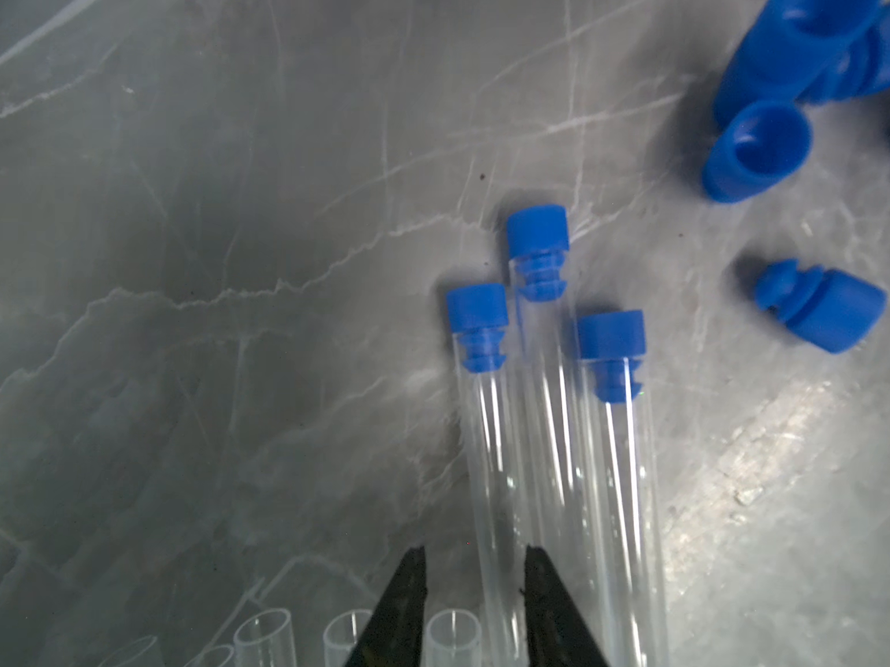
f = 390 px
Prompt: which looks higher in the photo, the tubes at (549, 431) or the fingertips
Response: the tubes at (549, 431)

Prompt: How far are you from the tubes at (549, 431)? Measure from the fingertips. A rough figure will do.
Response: approximately 4 centimeters

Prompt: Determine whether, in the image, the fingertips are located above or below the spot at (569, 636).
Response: above

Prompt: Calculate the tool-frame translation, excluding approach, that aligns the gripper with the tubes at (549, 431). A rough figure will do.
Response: 2 centimeters to the right, 2 centimeters up

